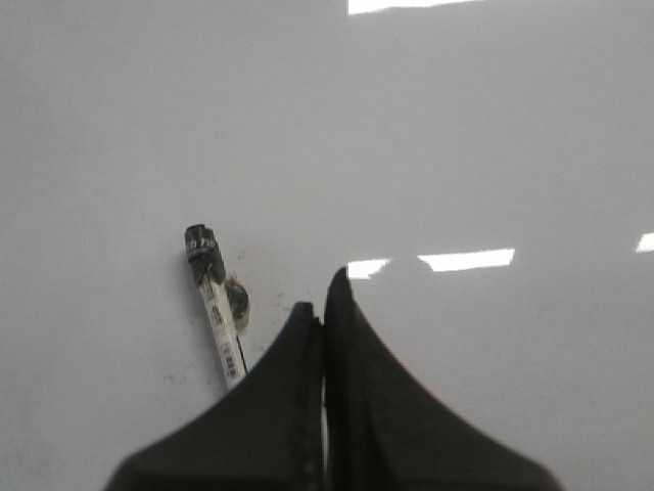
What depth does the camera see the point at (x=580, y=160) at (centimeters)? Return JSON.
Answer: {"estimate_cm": 37.1}
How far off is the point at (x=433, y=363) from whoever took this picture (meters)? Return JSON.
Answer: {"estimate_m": 0.352}
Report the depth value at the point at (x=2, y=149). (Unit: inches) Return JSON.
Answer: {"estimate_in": 14.3}
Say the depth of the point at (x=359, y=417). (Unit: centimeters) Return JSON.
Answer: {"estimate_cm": 7.5}
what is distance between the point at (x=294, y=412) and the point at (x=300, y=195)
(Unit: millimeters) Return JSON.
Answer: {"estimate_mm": 299}
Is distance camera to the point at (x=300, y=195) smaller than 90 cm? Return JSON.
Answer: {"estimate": true}
